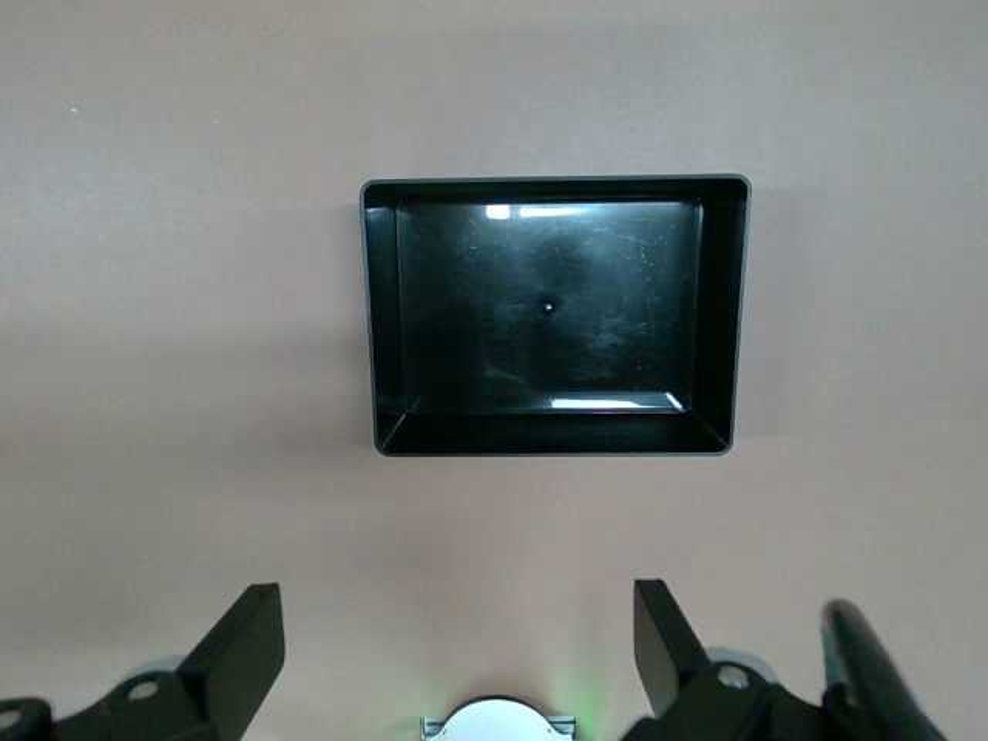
**Question:** How far would the fingers have to move in a straight line to touch the box at [380, 307]?
**Answer:** Around 419 millimeters, I'd say.

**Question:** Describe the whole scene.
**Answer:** An empty black rectangular tray sits on a plain beige-grey surface. Two dark gripper fingers reach in from the bottom corners, with a rounded white part between them and a faint green glow nearby. A dark, blurry curved piece shows at the lower right.

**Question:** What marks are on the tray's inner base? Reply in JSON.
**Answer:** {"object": "tray", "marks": ["light scratches", "pale scuffs"]}

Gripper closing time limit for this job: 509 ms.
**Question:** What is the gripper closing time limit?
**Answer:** The gripper closing time limit is 509 ms.

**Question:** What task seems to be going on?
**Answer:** The gripper seems to be positioned over a tray, perhaps to pick it up or place something in it, but the exact task isn't clear.

